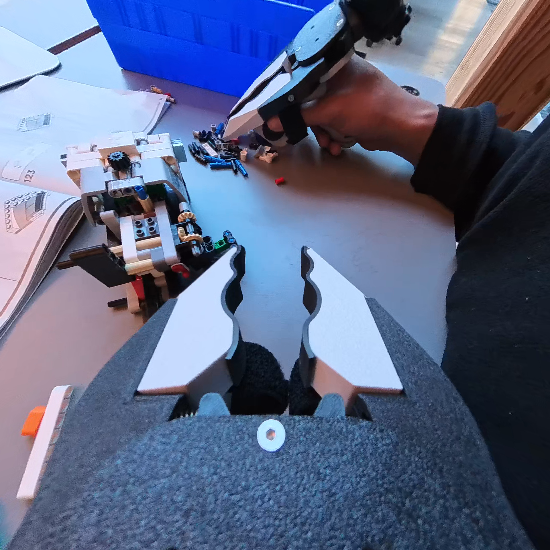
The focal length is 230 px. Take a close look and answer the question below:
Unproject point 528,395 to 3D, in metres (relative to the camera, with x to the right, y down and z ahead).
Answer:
(0.157, 0.074, 0.143)

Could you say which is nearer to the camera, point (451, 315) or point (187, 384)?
point (187, 384)

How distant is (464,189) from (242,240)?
24.1cm

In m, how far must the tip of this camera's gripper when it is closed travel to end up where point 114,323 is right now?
0.134

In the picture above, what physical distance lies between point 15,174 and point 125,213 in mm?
146

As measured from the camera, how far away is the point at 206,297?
9.5 centimetres

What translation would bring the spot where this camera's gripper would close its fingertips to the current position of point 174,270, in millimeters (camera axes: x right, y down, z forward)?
(-70, 11, 9)

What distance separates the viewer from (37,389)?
0.151 m

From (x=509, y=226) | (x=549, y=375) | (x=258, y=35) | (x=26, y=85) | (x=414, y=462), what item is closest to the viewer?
(x=414, y=462)

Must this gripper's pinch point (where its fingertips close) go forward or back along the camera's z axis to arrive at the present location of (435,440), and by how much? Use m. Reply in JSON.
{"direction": "back", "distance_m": 0.100}

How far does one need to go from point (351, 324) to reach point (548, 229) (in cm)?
17.8

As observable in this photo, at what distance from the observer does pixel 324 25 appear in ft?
0.665

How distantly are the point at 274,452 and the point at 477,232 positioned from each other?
0.845ft

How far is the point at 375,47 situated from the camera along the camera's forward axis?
2.322m

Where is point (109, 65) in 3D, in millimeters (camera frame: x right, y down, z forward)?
(-242, -307, 338)

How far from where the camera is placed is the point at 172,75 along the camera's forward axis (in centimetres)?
32.7

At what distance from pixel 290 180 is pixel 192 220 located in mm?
143

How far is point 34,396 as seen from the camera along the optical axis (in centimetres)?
14.9

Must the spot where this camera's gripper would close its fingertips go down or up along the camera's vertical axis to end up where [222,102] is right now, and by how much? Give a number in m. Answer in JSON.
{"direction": "up", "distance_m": 0.228}

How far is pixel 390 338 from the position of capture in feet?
0.255

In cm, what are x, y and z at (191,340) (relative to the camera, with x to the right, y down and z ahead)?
(-2.8, 2.2, 7.6)

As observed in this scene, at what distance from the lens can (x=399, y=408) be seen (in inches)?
2.30

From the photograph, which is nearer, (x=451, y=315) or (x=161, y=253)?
(x=161, y=253)

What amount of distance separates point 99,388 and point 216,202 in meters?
0.207

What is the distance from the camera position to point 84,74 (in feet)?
1.052

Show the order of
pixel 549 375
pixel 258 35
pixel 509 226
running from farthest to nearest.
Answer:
pixel 258 35 > pixel 509 226 > pixel 549 375

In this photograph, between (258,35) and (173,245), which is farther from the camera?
(258,35)
